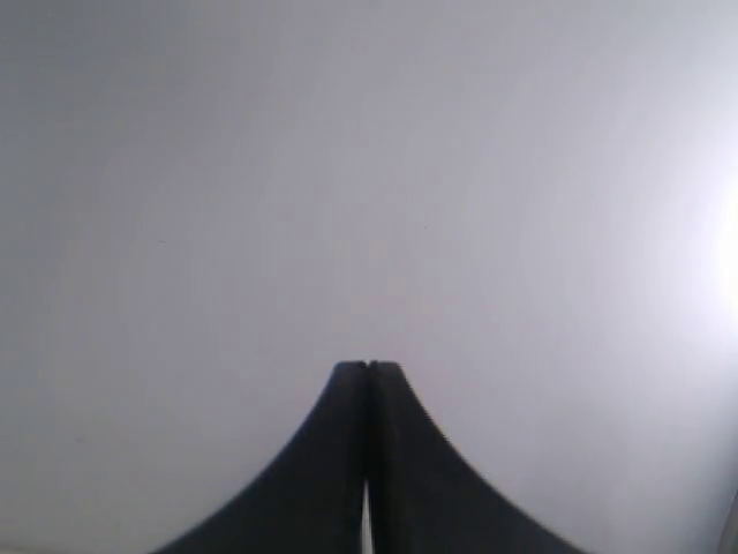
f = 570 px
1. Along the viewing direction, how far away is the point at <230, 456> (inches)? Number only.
27.9
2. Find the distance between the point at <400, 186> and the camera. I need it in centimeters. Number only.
64.9
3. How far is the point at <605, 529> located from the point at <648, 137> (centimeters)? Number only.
60.6
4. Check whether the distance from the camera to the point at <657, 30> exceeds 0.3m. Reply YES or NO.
YES
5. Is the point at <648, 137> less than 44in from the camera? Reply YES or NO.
YES
